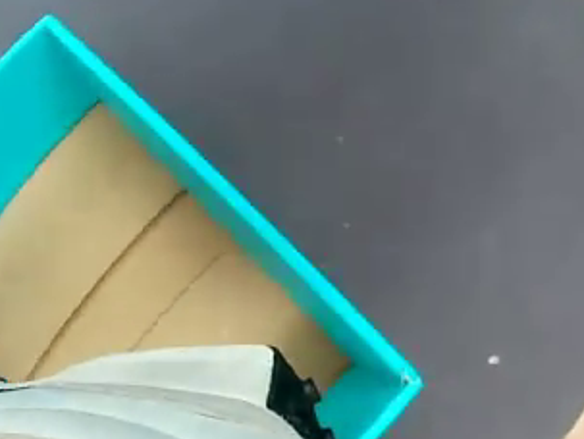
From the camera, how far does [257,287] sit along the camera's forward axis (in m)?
0.336

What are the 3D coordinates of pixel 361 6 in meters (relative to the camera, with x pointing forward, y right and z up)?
(0.416, 0.068, 0.247)

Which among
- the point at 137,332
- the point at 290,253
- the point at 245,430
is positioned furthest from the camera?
the point at 137,332

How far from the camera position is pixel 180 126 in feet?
1.231

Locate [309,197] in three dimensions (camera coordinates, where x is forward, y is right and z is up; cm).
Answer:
(36.2, 1.5, 2.0)

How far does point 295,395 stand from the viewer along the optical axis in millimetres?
116

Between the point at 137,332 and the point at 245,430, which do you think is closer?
the point at 245,430

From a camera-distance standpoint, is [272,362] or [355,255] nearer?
[272,362]

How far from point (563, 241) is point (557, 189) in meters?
0.058

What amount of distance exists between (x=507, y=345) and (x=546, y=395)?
2.99 inches

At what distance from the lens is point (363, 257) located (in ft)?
1.152

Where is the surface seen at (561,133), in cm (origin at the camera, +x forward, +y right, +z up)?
(39.3, 30.1, 11.9)

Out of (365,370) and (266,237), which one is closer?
(266,237)

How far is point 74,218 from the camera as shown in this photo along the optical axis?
34.6 cm

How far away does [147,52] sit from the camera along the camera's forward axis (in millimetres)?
396

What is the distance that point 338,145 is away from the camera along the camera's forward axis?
37.4 centimetres

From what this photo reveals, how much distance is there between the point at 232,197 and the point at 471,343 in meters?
0.262

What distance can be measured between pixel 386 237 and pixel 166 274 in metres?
0.194

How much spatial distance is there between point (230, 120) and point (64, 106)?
0.163 m

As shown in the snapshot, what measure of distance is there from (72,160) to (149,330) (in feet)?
0.608

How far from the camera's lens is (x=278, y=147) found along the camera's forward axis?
0.372 metres

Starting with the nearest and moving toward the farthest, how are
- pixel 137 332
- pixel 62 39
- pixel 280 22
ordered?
pixel 62 39 → pixel 137 332 → pixel 280 22

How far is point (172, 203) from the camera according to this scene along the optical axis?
1.153 ft
